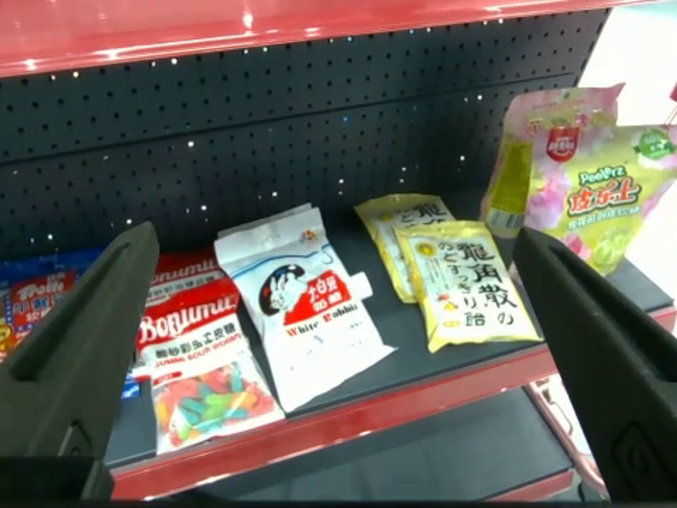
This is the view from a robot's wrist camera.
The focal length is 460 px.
1. Given the point at <611, 357> and the point at <244, 164>, return the one closer to the camera. Use a full sentence.
In the depth comparison of the point at <611, 357> and the point at <244, 164>, the closer one is the point at <611, 357>.
2. The point at <533, 170> — depth? Use a full sentence.
The point at <533, 170> is at a depth of 525 mm.
3. What's the distance from my viewpoint to the point at <193, 282>? Use a full sentence.
The camera sees the point at <193, 282> at a depth of 552 mm.
4. How far away does the point at <391, 289> sit from the point where this was shot? Use a full sentence.
The point at <391, 289> is at a depth of 591 mm.
5. Give me the range from the camera to the point at <75, 150>. Use a full sentence.
In this image, the depth of the point at <75, 150> is roughly 498 mm.
6. Give me the range from the camera to the point at <545, 153>. Use a full sentence.
The distance between the camera and the point at <545, 153> comes out to 523 mm.
